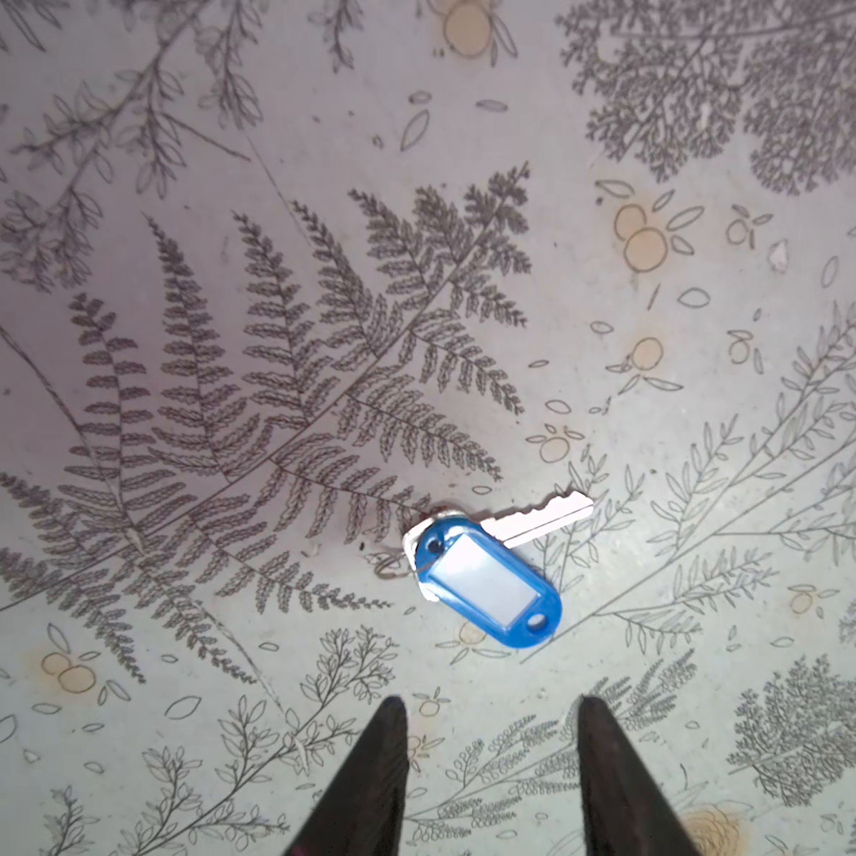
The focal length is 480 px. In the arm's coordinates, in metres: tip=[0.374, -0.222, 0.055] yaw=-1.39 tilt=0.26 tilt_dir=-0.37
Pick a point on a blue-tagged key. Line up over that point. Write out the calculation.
Blue-tagged key: at (470, 572)
Spot straight below the gripper: (469, 604)
Error right in the image ~ 0.000 m
Error up in the image ~ 0.009 m
Image right, in the arm's axes = (cos(yaw), sin(yaw)) = (cos(-1.39), sin(-1.39)) = (0.180, -0.984)
Image up, in the arm's axes = (-sin(yaw), cos(yaw)) = (0.984, 0.180)
Move = error right * image right + error up * image up = 0.000 * (0.180, -0.984) + 0.009 * (0.984, 0.180) = (0.009, 0.002) m
Target = tip + move = (0.374, -0.222) + (0.009, 0.002) = (0.383, -0.220) m
Distance to move = sqrt(0.009**2 + 0.002**2) = 0.009 m
Lined up already (within 0.02 m)? 0.009 < 0.02, so yes
